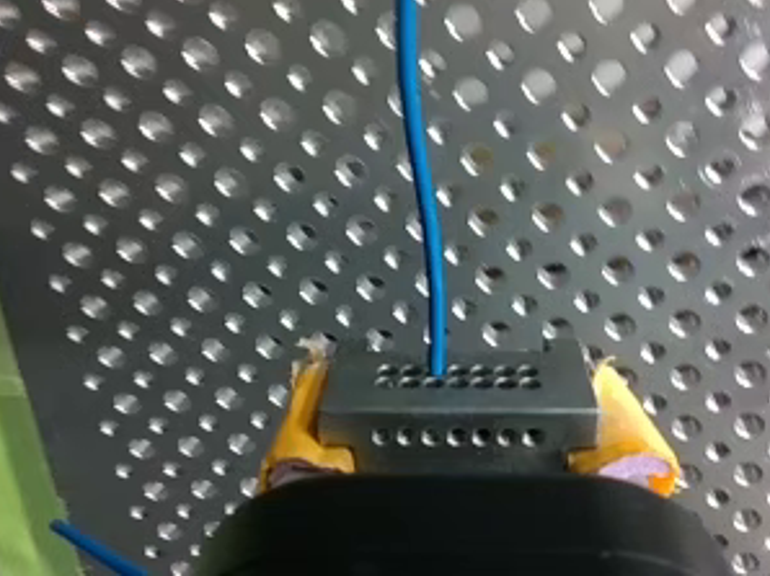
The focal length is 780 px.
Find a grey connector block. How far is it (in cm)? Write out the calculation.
Pixel: (497, 417)
Endpoints: (321, 410), (595, 406)
Size in the image = √((595 - 321)² + (410 - 406)²) = 274 px
Physical size ≈ 4.1 cm
Depth = focal length × physical size / size in the image = 780 × 4.1 / 274 = 11.7 cm
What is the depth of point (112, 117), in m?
0.25
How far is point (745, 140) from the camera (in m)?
0.23
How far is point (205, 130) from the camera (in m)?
0.24
